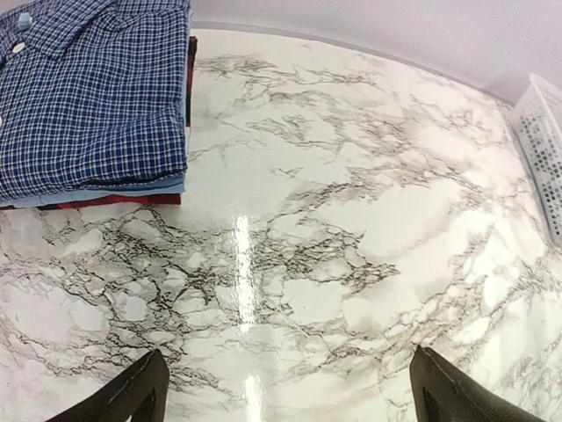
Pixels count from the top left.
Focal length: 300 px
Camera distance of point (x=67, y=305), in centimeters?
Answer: approx. 19.9 centimeters
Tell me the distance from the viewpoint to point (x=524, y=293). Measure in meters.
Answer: approx. 0.341 meters
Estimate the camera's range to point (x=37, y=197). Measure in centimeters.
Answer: approx. 17.5 centimeters
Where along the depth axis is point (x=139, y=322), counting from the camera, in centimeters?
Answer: approx. 21.4 centimeters
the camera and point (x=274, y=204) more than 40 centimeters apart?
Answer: no
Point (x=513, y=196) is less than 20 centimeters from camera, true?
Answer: no
